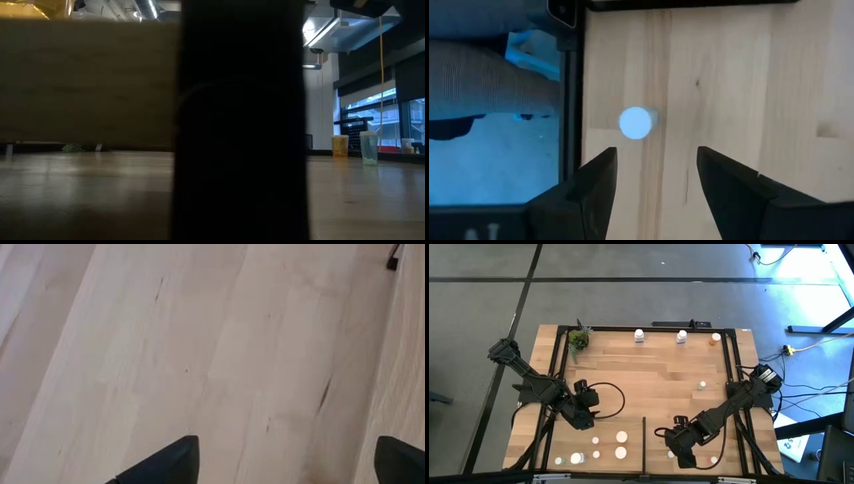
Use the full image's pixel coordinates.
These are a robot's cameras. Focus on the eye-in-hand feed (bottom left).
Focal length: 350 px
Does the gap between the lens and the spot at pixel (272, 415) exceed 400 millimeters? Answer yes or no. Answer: No
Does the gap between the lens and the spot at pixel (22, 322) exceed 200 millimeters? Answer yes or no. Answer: Yes
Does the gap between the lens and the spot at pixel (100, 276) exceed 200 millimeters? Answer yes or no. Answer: Yes
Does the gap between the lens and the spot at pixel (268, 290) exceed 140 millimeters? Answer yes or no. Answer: Yes
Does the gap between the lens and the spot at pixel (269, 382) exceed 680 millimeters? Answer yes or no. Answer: No
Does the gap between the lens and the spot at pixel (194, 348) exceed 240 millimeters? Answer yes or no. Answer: Yes
